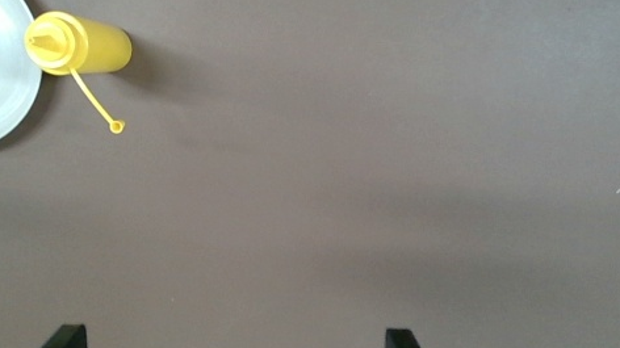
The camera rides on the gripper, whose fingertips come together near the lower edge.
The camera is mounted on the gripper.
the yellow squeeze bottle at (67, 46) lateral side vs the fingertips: Left
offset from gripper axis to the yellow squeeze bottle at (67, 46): 5.6 in to the left, 4.5 in up
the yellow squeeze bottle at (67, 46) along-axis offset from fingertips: 9.2 in
